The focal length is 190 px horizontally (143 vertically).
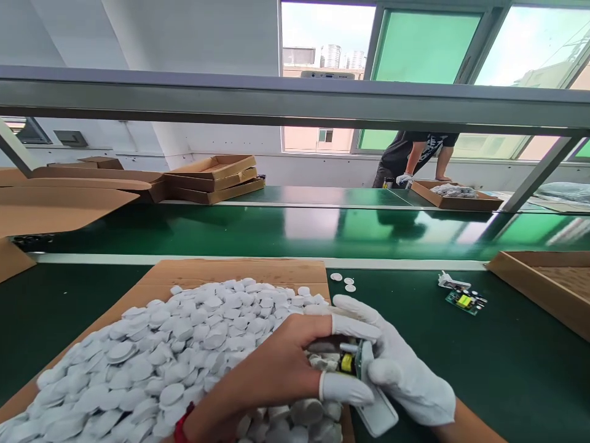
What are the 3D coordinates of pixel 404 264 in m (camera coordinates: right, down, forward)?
(0.267, 0.140, 0.453)

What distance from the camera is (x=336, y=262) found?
45.8 cm

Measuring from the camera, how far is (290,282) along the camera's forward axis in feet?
1.34

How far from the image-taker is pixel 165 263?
0.47m

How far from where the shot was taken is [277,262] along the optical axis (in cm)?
46.2

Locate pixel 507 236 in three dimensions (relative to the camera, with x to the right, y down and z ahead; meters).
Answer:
(4.099, 0.391, 3.432)

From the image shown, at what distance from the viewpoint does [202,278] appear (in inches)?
16.74

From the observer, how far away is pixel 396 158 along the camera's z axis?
1574 mm

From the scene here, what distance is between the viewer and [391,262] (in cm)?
45.6

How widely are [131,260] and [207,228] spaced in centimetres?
47.8

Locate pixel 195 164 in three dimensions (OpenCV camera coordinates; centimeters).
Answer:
(-52.4, -40.0, 105.5)

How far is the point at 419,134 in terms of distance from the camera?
1279 mm

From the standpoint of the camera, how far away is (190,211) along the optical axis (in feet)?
3.04
